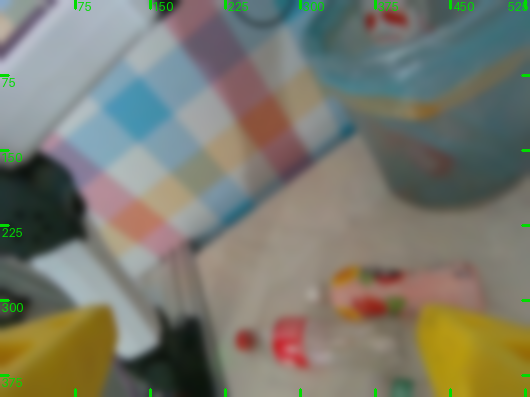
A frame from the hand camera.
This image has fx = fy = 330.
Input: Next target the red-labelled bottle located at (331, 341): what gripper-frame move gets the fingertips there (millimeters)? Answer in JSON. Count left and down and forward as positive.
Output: {"left_mm": -85, "down_mm": 264, "forward_mm": 217}
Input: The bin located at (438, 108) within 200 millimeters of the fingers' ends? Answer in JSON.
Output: {"value": false}
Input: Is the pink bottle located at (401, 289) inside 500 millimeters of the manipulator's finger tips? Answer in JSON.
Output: {"value": true}
